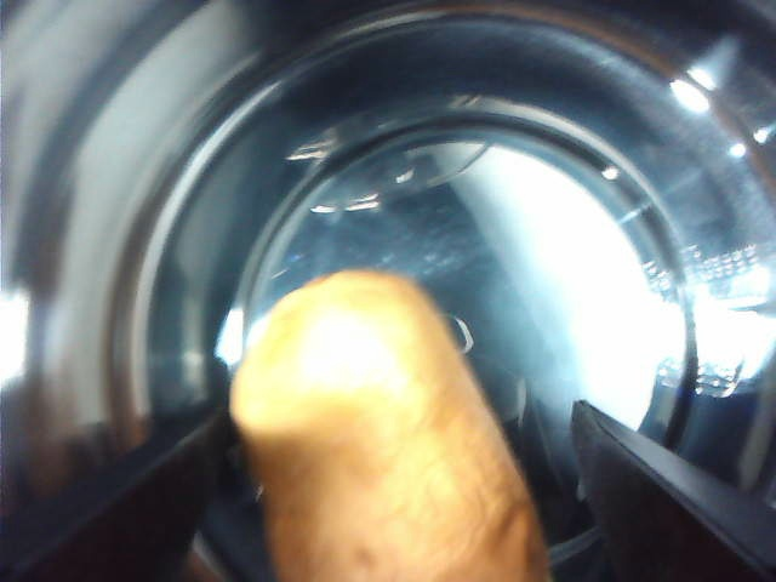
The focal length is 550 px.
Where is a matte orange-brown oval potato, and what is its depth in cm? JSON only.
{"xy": [378, 455], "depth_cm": 9.9}
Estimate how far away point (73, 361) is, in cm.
13.3
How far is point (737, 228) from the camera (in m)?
0.14
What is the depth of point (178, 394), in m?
0.16
